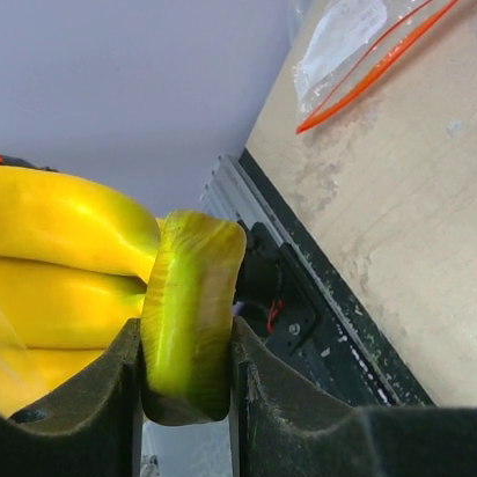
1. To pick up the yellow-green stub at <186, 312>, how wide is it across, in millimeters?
24 mm
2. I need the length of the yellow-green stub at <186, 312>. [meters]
0.049 m
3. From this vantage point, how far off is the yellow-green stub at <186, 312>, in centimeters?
11.7 cm
